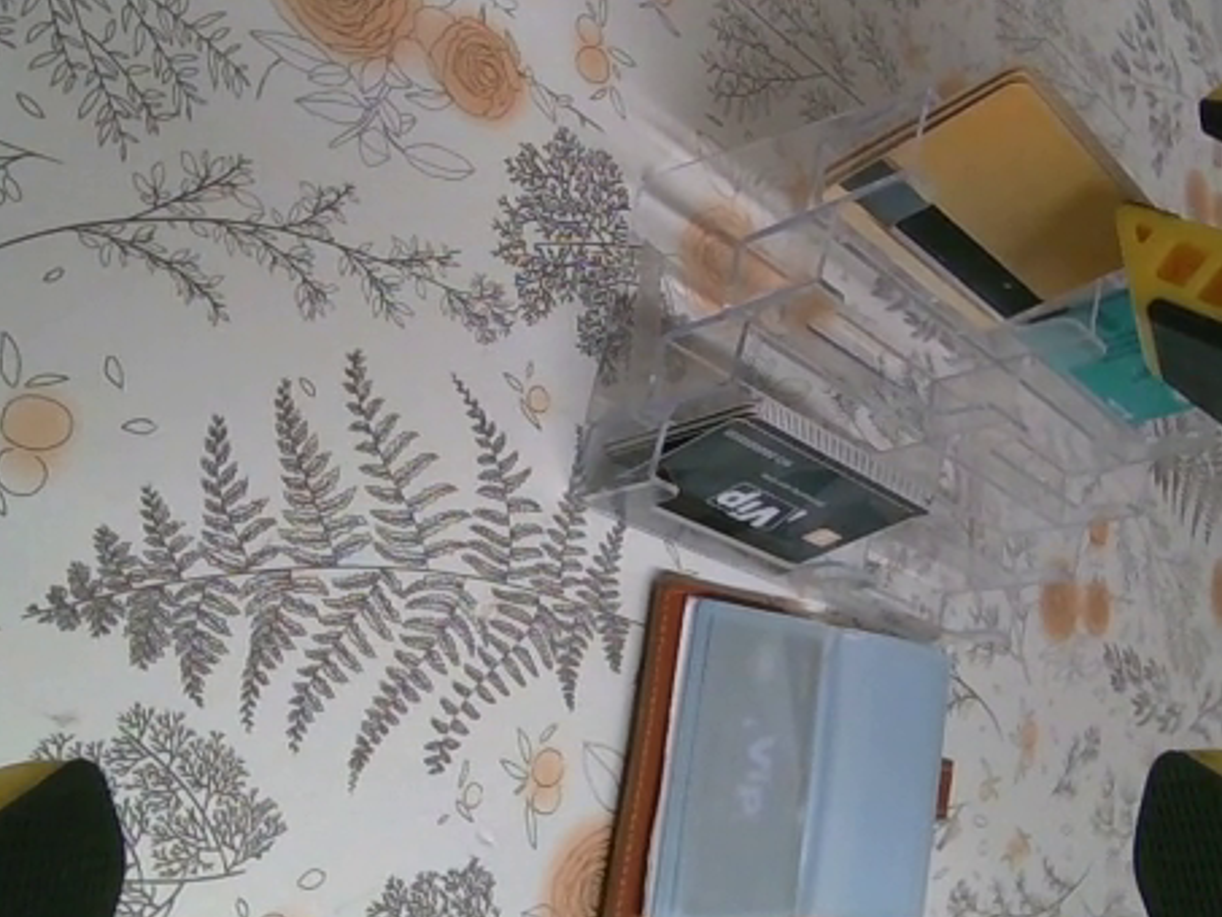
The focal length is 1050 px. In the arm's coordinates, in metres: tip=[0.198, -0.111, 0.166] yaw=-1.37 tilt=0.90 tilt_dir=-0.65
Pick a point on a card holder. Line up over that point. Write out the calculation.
Card holder: at (791, 775)
Spot straight below the gripper: (85, 651)
Error right in the picture: about 0.208 m
Error up in the picture: about -0.058 m
Picture right, in the arm's axes = (cos(yaw), sin(yaw)) = (cos(-1.37), sin(-1.37)) = (0.199, -0.980)
Picture up, in the arm's axes = (-sin(yaw), cos(yaw)) = (0.980, 0.199)
Move = error right * picture right + error up * picture up = 0.208 * (0.199, -0.980) + (-0.058) * (0.980, 0.199) = (-0.015, -0.215) m
Goal = tip + move = (0.198, -0.111) + (-0.015, -0.215) = (0.183, -0.326) m
Distance to move = sqrt((-0.015)^2 + (-0.215)^2) = 0.216 m
Lined up before moving (within 0.02 m)? 0.216 >= 0.02, so no
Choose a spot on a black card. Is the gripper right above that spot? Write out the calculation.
Black card: at (780, 500)
Spot straight below the gripper: (85, 651)
Error right in the picture: about 0.175 m
Error up in the picture: about 0.029 m
Picture right, in the arm's axes = (cos(yaw), sin(yaw)) = (cos(-1.37), sin(-1.37)) = (0.199, -0.980)
Picture up, in the arm's axes = (-sin(yaw), cos(yaw)) = (0.980, 0.199)
Move = error right * picture right + error up * picture up = 0.175 * (0.199, -0.980) + 0.029 * (0.980, 0.199) = (0.063, -0.166) m
Goal = tip + move = (0.198, -0.111) + (0.063, -0.166) = (0.261, -0.277) m
Distance to move = sqrt(0.063^2 + (-0.166)^2) = 0.178 m
Lined up (within 0.02 m)? 0.178 >= 0.02, so no
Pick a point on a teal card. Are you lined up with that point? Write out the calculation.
Teal card: at (1120, 370)
Spot straight below the gripper: (85, 651)
Error right in the picture: about 0.280 m
Error up in the picture: about 0.069 m
Picture right, in the arm's axes = (cos(yaw), sin(yaw)) = (cos(-1.37), sin(-1.37)) = (0.199, -0.980)
Picture up, in the arm's axes = (-sin(yaw), cos(yaw)) = (0.980, 0.199)
Move = error right * picture right + error up * picture up = 0.280 * (0.199, -0.980) + 0.069 * (0.980, 0.199) = (0.123, -0.261) m
Goal = tip + move = (0.198, -0.111) + (0.123, -0.261) = (0.321, -0.372) m
Distance to move = sqrt(0.123^2 + (-0.261)^2) = 0.289 m
Lined up (within 0.02 m)? 0.289 >= 0.02, so no
